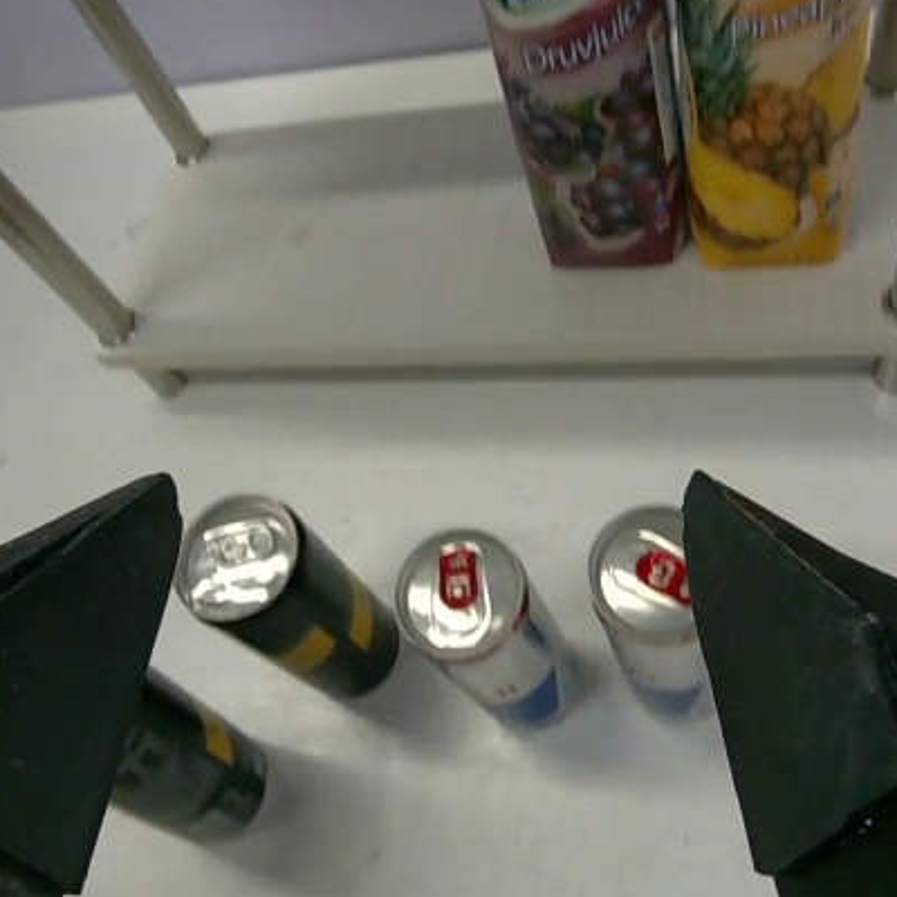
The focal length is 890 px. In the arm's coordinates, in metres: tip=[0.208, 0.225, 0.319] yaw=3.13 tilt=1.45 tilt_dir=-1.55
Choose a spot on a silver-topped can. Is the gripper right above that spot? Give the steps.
Silver-topped can: at (472, 611)
Spot straight below the gripper: (652, 789)
Gap right in the image ≈ -0.046 m
Gap up in the image ≈ 0.044 m
Image right, in the arm's axes = (cos(yaw), sin(yaw)) = (cos(3.13), sin(3.13)) = (-1.000, 0.012)
Image up, in the arm's axes = (-sin(yaw), cos(yaw)) = (-0.012, -1.000)
Move = gap right × image right + gap up × image up = -0.046 × (-1.000, 0.012) + 0.044 × (-0.012, -1.000) = (0.045, -0.045) m
New position = tip + move = (0.208, 0.225) + (0.045, -0.045) = (0.253, 0.180) m
Length of the move = √(0.045² + (-0.045)²) = 0.064 m
Lined up (within 0.02 m)? 0.064 ≥ 0.02, so no
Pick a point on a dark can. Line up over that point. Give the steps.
Dark can: at (256, 575)
Spot straight below the gripper: (652, 789)
Gap right in the image ≈ -0.131 m
Gap up in the image ≈ 0.062 m
Image right, in the arm's axes = (cos(yaw), sin(yaw)) = (cos(3.13), sin(3.13)) = (-1.000, 0.012)
Image up, in the arm's axes = (-sin(yaw), cos(yaw)) = (-0.012, -1.000)
Move = gap right × image right + gap up × image up = -0.131 × (-1.000, 0.012) + 0.062 × (-0.012, -1.000) = (0.130, -0.064) m
New position = tip + move = (0.208, 0.225) + (0.130, -0.064) = (0.338, 0.161) m
Length of the move = √(0.130² + (-0.064)²) = 0.145 m
Lined up before the move (within 0.02 m)? 0.145 ≥ 0.02, so no
